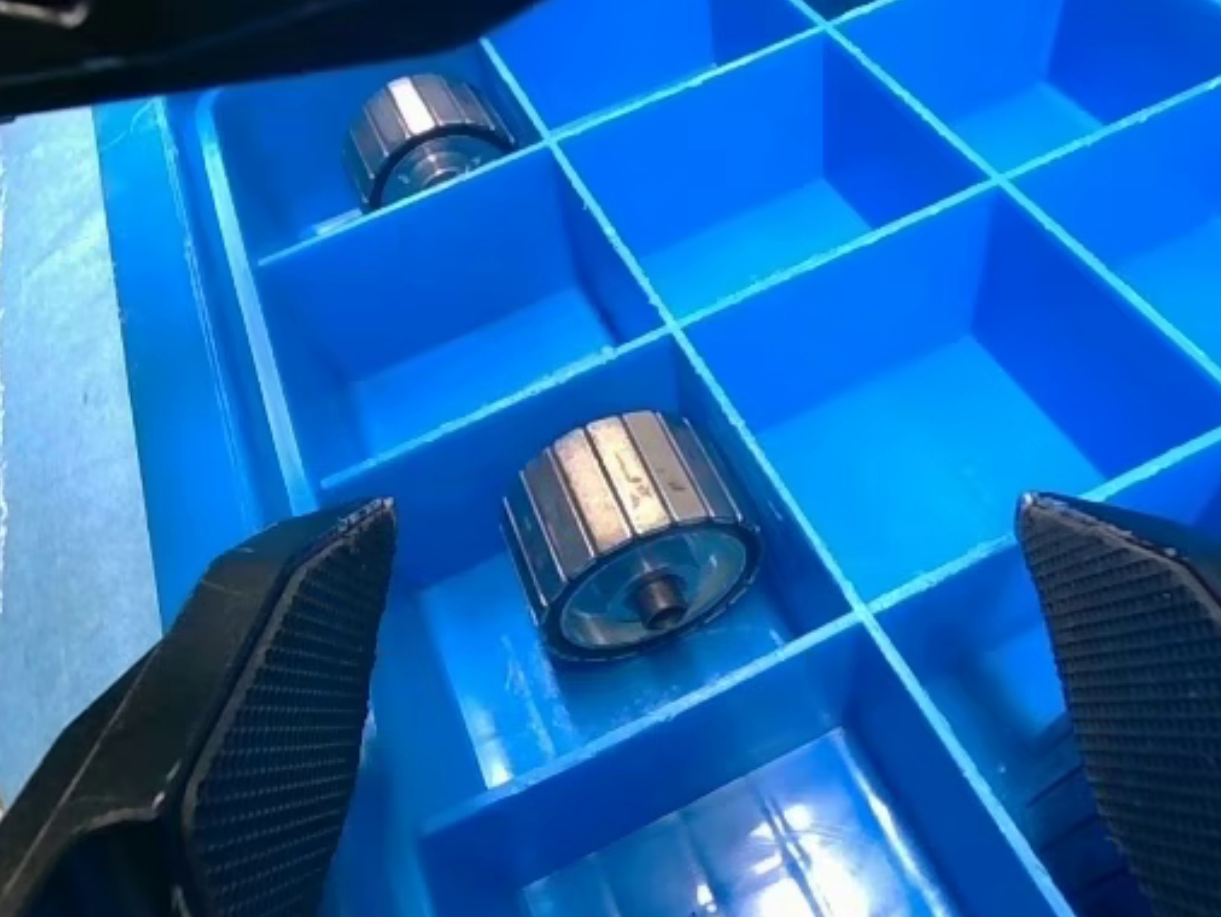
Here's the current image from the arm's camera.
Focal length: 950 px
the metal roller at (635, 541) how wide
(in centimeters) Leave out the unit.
3.2
